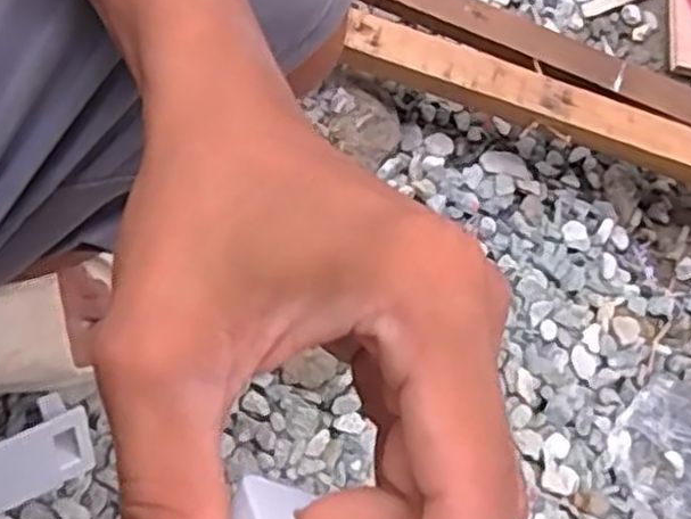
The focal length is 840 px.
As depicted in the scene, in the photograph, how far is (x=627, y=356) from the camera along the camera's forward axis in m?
0.825

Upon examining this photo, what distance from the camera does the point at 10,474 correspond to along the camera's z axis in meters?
0.618

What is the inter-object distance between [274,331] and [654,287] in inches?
30.25

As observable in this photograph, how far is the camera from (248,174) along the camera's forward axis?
181 millimetres

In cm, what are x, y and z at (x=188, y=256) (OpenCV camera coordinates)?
(-3.1, -0.1, 17.2)

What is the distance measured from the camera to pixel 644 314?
85.2 cm

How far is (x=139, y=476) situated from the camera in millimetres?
168

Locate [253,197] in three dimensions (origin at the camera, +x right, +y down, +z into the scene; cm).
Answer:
(-1.9, -1.4, 17.7)

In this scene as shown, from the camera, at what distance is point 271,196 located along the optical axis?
0.176 metres

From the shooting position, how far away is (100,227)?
393mm

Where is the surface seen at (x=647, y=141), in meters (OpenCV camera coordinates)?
(0.280, -0.110, 0.754)

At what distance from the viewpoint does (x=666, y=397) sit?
0.807 metres

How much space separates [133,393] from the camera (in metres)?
0.166
